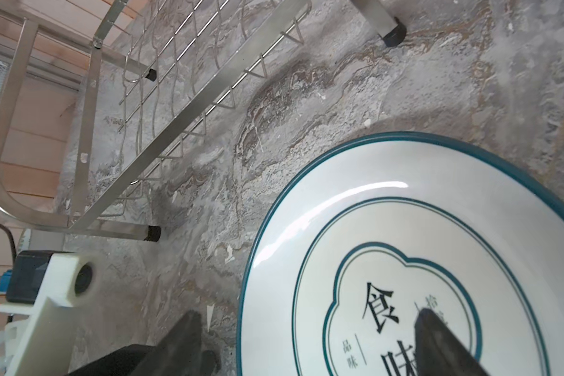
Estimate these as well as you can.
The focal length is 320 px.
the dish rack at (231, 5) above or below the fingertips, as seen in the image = Above.
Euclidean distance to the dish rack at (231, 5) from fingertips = 35.8 cm.
